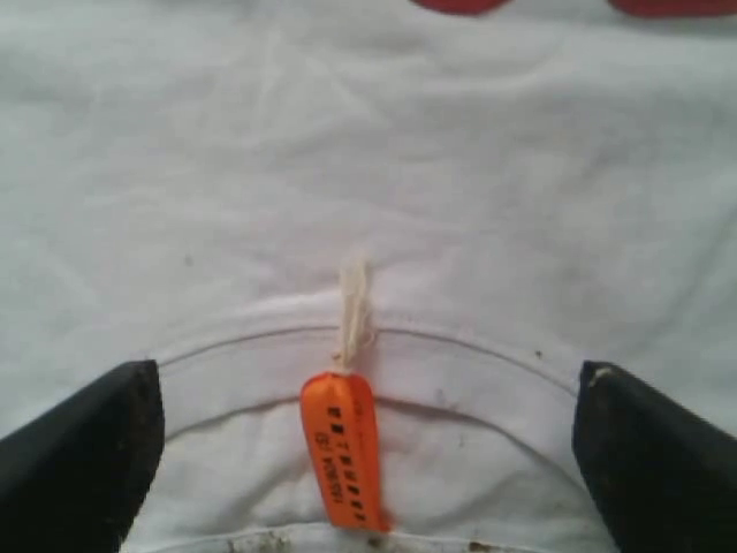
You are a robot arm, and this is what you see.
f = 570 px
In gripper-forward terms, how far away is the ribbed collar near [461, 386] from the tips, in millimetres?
~24 millimetres
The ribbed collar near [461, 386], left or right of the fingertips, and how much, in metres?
0.023 metres right
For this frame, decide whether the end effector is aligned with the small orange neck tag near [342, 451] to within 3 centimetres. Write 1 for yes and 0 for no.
1
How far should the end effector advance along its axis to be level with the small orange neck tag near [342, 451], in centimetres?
~0.5 centimetres
